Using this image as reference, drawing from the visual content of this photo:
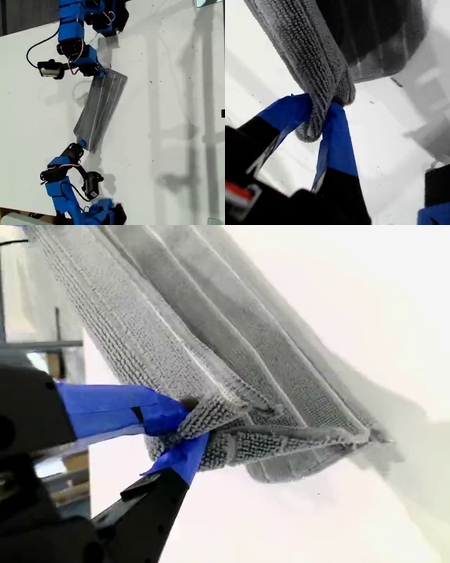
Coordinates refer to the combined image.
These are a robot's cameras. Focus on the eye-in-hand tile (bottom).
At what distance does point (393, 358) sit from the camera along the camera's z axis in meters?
0.182

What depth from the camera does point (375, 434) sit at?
19.4cm

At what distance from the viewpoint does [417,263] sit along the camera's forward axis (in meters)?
0.163

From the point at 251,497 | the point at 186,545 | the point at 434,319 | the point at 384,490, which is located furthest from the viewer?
the point at 186,545

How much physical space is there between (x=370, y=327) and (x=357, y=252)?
0.143ft

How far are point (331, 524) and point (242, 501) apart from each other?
92 mm

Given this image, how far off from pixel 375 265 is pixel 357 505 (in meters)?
0.153

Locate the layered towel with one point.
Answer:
(211, 331)

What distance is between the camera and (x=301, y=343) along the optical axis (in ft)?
0.710

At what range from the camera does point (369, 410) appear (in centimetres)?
19.7

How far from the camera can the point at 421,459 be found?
7.18 inches

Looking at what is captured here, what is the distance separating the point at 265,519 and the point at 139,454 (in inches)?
9.28

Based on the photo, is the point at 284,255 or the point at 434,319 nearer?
the point at 434,319

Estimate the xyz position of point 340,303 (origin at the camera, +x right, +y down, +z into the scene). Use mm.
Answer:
(69, -55, 196)

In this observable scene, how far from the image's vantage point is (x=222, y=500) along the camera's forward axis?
327 millimetres

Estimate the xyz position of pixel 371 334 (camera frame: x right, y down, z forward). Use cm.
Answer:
(8.4, -3.4, 18.7)

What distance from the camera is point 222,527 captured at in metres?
0.338

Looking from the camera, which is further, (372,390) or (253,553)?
(253,553)
